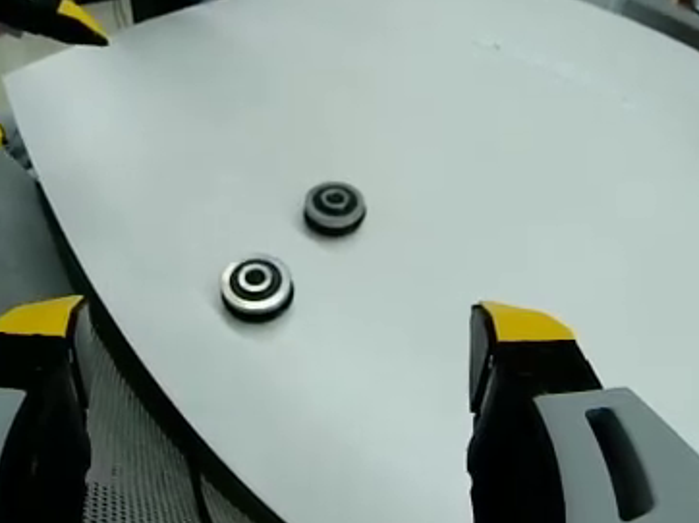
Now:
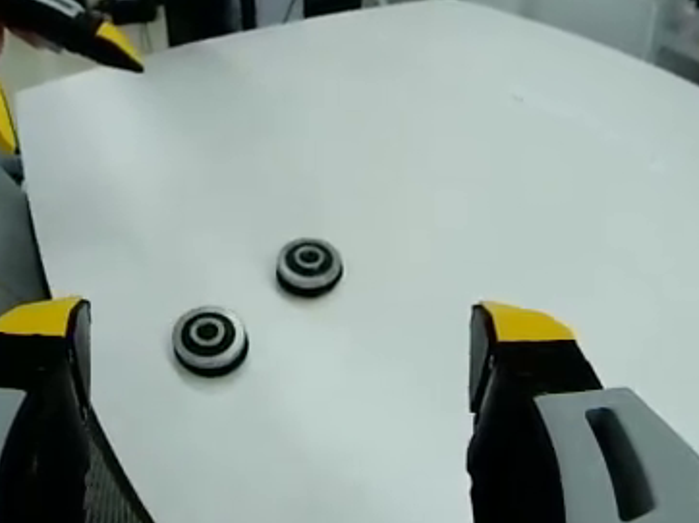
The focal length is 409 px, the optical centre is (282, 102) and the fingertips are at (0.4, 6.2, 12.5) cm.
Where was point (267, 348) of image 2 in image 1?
[304, 294]
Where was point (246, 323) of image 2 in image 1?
[288, 266]
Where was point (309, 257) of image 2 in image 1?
[335, 198]
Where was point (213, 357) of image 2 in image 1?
[262, 302]
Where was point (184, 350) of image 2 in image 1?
[234, 297]
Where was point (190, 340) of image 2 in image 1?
[238, 287]
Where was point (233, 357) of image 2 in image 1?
[281, 300]
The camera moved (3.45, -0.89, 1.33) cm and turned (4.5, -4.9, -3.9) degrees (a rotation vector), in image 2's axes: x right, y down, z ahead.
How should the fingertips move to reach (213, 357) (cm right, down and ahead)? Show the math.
In image 1: (262, 302)
Lens distortion: too large to triangulate
Depth ≈ 18.5 cm
Right of the camera ≈ -3.7 cm
Down from the camera ≈ 13.6 cm
Offset = (right, down, depth) - fingertips = (-3.7, 13.6, 18.5) - (0.4, 6.2, 12.5) = (-4.1, 7.4, 6.0) cm
Between the fingers? no
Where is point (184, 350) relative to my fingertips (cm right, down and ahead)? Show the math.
In image 1: (234, 297)
Lens distortion: too large to triangulate
Depth ≈ 18.8 cm
Right of the camera ≈ -5.3 cm
Down from the camera ≈ 13.4 cm
Offset = (right, down, depth) - fingertips = (-5.3, 13.4, 18.8) - (0.4, 6.2, 12.5) = (-5.7, 7.2, 6.3) cm
Between the fingers? no
